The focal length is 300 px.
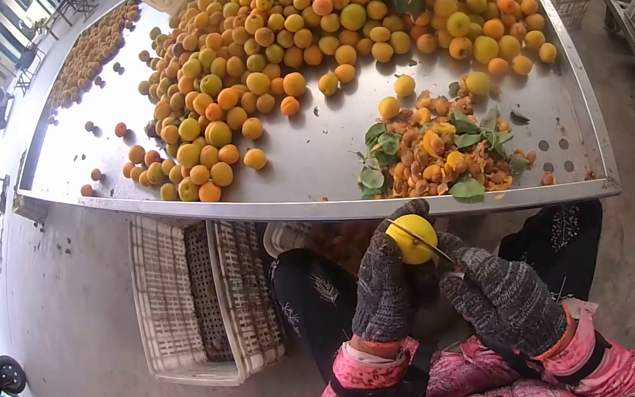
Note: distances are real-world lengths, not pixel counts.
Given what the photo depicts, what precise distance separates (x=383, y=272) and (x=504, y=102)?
386mm

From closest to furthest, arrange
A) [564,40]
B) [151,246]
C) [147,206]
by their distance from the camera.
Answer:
[564,40], [147,206], [151,246]

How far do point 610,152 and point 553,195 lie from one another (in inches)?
5.35

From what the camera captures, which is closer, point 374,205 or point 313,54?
point 374,205

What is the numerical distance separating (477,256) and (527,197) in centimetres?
19.2

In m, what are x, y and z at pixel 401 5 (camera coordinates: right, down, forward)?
(0.147, -0.361, 0.468)

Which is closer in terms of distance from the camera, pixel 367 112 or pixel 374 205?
pixel 374 205

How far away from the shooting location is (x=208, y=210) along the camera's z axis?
1.564 ft

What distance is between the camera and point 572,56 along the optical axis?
0.336 metres

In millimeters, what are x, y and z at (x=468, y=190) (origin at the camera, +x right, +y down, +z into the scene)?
(195, -6, 359)

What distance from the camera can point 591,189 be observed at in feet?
0.959

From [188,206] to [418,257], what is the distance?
39.7 centimetres

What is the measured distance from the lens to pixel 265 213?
17.68 inches

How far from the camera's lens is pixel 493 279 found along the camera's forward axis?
0.208 m

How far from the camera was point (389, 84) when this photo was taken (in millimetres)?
499

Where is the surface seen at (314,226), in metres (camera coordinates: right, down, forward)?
(-0.009, 0.076, 0.810)

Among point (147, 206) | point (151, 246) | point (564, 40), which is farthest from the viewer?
point (151, 246)

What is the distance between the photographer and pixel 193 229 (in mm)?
993

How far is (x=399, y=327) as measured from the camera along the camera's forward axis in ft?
0.886

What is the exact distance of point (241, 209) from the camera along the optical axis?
1.504 feet

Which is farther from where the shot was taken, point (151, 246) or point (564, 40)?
point (151, 246)

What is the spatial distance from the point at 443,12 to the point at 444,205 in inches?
13.62

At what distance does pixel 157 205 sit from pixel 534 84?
740mm
